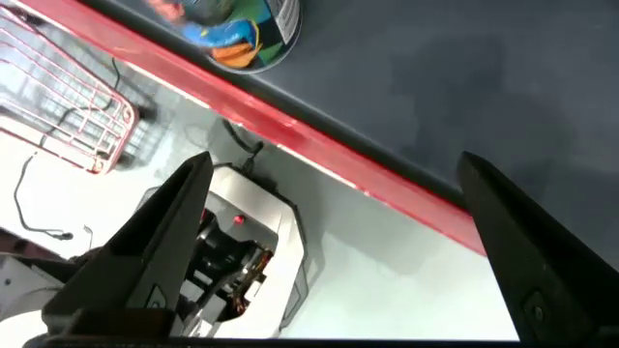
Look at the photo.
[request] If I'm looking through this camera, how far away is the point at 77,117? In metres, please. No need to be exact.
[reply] Its depth is about 1.06 metres.
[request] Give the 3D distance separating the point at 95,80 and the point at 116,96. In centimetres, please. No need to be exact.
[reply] About 9 centimetres, straight-line.
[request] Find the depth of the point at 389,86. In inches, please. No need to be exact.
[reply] Maybe 7 inches.
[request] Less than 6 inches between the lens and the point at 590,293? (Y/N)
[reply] Y.
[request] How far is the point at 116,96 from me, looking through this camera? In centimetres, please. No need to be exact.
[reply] It's 102 centimetres away.
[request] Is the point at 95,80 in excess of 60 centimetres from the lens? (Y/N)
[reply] Y.
